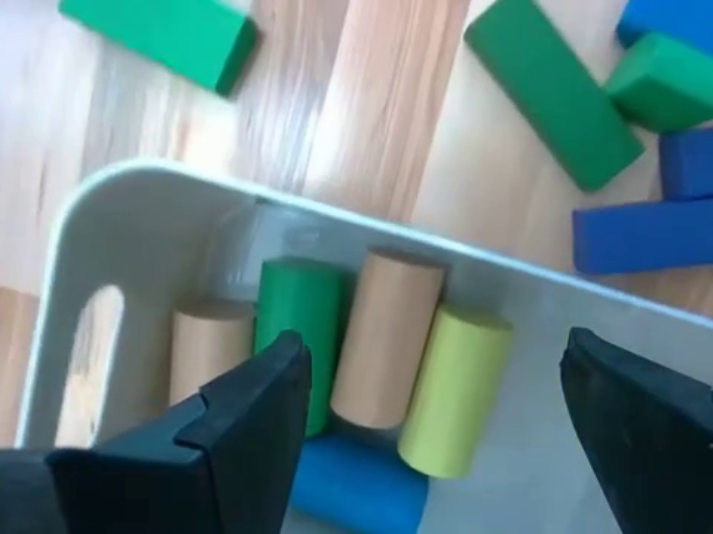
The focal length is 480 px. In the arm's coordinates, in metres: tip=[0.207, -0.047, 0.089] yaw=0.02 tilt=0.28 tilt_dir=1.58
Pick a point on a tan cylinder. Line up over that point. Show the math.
Tan cylinder: at (386, 334)
Going straight down, the gripper lands at: (420, 317)
Error right in the image ≈ -0.012 m
Error up in the image ≈ -0.006 m
Image right, in the arm's axes = (cos(yaw), sin(yaw)) = (cos(0.02), sin(0.02)) = (1.000, 0.020)
Image up, in the arm's axes = (-sin(yaw), cos(yaw)) = (-0.020, 1.000)
Move = error right * image right + error up * image up = -0.012 * (1.000, 0.020) + (-0.006) * (-0.020, 1.000) = (-0.012, -0.006) m
New position = tip + move = (0.207, -0.047) + (-0.012, -0.006) = (0.195, -0.053) m
Length of the move = sqrt((-0.012)^2 + (-0.006)^2) = 0.013 m
Lined up already (within 0.02 m)? 0.013 < 0.02, so yes
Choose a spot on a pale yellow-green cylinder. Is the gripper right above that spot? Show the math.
Pale yellow-green cylinder: at (453, 387)
Going straight down, the gripper lands at: (420, 317)
Error right in the image ≈ 0.011 m
Error up in the image ≈ -0.025 m
Image right, in the arm's axes = (cos(yaw), sin(yaw)) = (cos(0.02), sin(0.02)) = (1.000, 0.020)
Image up, in the arm's axes = (-sin(yaw), cos(yaw)) = (-0.020, 1.000)
Move = error right * image right + error up * image up = 0.011 * (1.000, 0.020) + (-0.025) * (-0.020, 1.000) = (0.011, -0.025) m
New position = tip + move = (0.207, -0.047) + (0.011, -0.025) = (0.218, -0.072) m
Length of the move = sqrt(0.011^2 + (-0.025)^2) = 0.027 m
Lined up (within 0.02 m)? 0.027 >= 0.02, so no
